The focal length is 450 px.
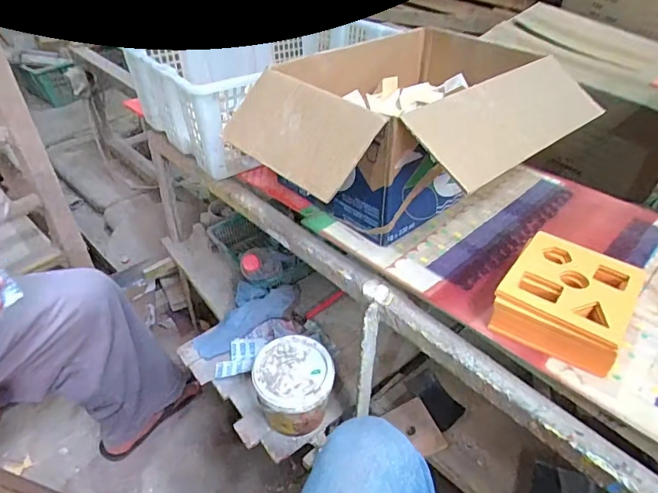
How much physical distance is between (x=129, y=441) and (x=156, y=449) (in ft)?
0.207

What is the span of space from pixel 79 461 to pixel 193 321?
42.6cm

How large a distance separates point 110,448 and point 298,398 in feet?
1.886

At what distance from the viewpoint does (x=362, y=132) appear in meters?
0.513

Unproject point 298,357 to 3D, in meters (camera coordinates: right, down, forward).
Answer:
(-0.051, 0.184, 0.747)

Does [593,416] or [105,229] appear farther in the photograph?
[105,229]

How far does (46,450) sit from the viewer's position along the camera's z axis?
104.1 centimetres

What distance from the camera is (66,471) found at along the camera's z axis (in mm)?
1005

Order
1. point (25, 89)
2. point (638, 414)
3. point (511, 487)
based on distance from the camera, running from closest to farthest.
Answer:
point (638, 414)
point (511, 487)
point (25, 89)

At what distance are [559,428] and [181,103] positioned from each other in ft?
2.254

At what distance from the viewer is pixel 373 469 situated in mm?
382

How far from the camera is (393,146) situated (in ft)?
1.741

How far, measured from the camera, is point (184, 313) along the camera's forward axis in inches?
51.69

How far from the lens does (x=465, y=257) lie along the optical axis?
2.014ft

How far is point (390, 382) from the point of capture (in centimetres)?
83.7

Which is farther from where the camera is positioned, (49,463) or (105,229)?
(105,229)

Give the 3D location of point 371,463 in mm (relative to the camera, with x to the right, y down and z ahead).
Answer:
(36, 185, 385)

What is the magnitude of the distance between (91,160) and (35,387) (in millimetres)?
1408

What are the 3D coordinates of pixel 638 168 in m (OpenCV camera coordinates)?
(0.764, -0.192, 1.115)

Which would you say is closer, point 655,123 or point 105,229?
point 655,123

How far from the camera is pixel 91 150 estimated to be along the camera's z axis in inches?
77.98

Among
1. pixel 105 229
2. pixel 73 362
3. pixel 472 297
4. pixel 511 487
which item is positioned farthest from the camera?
pixel 105 229

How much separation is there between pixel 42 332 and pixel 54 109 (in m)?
2.096
